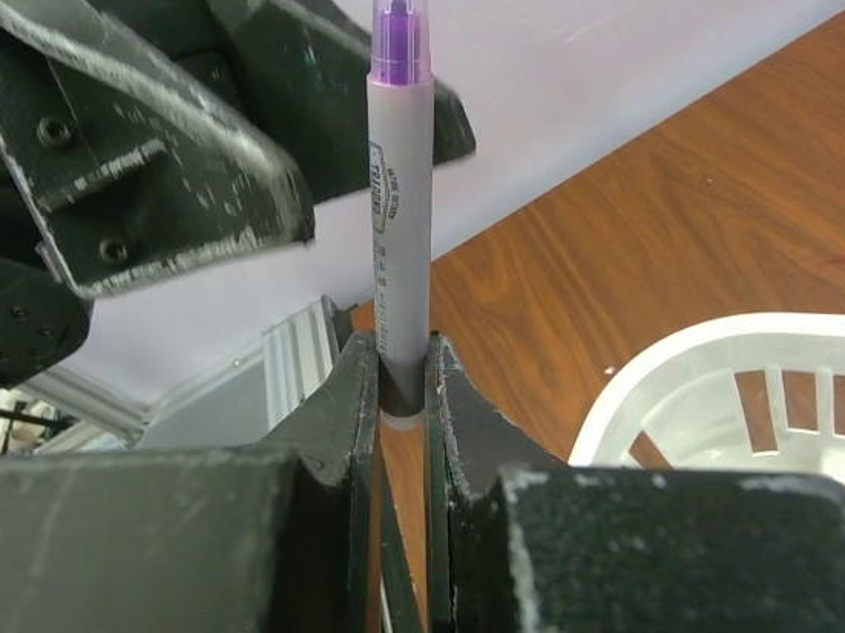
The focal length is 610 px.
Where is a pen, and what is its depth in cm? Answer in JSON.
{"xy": [399, 81], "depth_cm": 9.4}
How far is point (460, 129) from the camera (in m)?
0.114
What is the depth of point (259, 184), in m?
0.096
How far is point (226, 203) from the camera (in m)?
0.106
